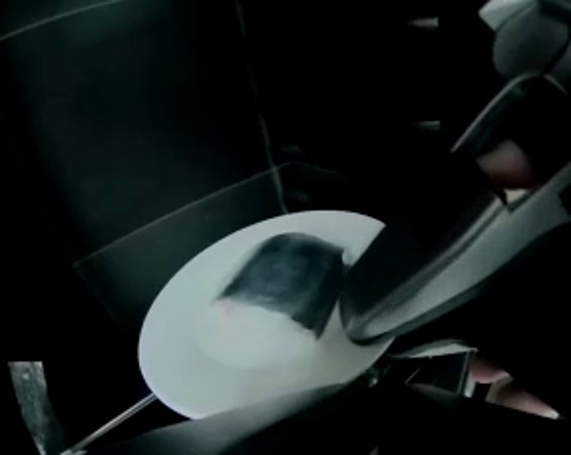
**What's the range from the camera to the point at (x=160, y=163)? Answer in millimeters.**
The depth is 328 mm.

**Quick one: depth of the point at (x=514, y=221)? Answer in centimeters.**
Looks like 7.1 cm.

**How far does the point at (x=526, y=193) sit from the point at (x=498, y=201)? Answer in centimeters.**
Roughly 0.9 cm in a straight line.

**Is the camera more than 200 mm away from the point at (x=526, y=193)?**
No

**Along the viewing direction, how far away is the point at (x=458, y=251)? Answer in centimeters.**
I'd say 8.3 cm.

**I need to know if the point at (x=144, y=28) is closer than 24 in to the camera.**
Yes

